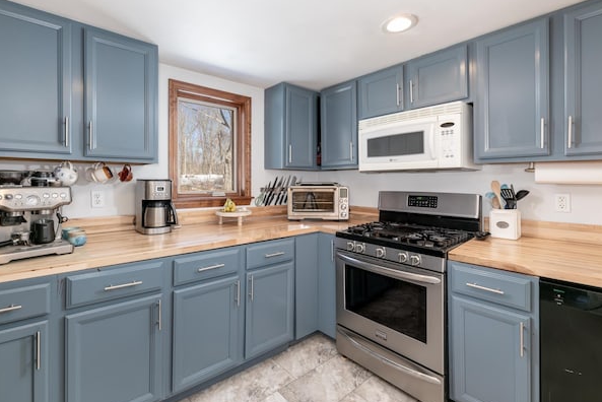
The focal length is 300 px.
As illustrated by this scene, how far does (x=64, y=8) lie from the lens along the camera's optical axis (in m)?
1.60

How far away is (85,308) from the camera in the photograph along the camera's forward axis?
145cm

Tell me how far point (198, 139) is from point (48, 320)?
170cm

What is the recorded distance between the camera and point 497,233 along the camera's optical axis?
1922 millimetres

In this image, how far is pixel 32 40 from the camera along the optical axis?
1.59 metres

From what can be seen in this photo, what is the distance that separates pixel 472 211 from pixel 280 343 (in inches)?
65.6

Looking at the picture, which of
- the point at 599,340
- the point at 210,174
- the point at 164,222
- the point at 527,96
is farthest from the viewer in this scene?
the point at 210,174

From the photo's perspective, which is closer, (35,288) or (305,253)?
(35,288)

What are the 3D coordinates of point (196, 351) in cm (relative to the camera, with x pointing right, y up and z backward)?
(-62, -89, -180)

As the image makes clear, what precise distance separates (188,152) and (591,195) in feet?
9.37

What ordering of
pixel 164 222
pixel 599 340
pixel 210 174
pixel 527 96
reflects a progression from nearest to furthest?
pixel 599 340 → pixel 527 96 → pixel 164 222 → pixel 210 174

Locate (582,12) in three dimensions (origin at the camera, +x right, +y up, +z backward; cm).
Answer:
(146, 98, -151)

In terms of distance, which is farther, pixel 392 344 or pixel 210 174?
pixel 210 174

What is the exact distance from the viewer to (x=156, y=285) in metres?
1.63

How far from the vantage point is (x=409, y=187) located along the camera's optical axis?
2.62 meters

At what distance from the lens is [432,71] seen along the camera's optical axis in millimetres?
2078

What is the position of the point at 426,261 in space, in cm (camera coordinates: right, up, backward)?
(71, -34, -169)

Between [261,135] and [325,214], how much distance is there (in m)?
1.04

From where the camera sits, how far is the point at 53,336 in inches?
54.2

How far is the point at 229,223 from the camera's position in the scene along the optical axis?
2.59 metres

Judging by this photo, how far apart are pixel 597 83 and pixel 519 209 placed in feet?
2.77

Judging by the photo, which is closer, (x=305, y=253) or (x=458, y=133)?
(x=458, y=133)

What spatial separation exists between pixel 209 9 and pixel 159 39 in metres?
0.54
